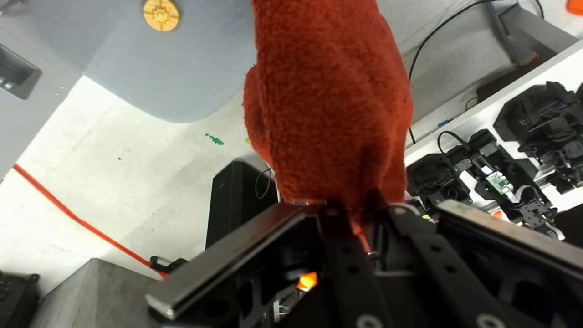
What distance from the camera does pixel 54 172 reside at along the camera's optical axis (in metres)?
1.564

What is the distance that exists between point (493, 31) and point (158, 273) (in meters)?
2.276

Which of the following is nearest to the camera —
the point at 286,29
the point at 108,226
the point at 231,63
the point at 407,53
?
the point at 286,29

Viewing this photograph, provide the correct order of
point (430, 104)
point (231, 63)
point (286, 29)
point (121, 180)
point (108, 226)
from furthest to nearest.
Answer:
point (108, 226), point (121, 180), point (430, 104), point (231, 63), point (286, 29)

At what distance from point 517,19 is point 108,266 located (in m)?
2.378

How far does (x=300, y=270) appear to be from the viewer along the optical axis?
12.1 centimetres

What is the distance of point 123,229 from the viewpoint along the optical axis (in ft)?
6.227

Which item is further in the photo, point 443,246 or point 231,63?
point 231,63

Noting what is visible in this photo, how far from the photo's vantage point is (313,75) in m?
0.140

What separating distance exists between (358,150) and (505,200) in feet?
2.548

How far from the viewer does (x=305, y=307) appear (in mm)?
90

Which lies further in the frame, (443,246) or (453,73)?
(453,73)

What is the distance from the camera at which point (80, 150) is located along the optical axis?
1.498 metres

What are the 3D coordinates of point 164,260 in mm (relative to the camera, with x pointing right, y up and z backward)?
(-817, -624, -2158)

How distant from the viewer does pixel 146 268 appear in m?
2.204

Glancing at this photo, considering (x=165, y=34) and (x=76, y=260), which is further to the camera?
(x=76, y=260)

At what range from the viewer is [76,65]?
2.626ft

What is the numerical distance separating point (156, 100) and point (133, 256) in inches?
61.14

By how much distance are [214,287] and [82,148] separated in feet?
5.497

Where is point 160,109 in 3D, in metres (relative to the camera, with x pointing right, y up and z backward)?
(-0.345, 0.145, -0.885)

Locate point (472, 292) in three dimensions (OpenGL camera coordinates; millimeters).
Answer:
(46, -32, -84)

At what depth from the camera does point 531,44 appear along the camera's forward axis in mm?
1024

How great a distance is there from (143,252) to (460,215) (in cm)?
225.0
